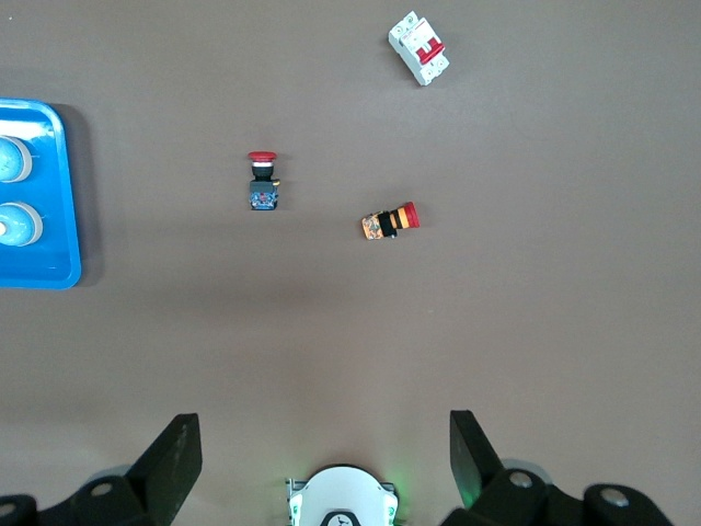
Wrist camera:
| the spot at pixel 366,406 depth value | 69.8 centimeters |
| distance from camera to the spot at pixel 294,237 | 62.6 centimeters |
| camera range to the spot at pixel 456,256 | 63.1 centimeters |
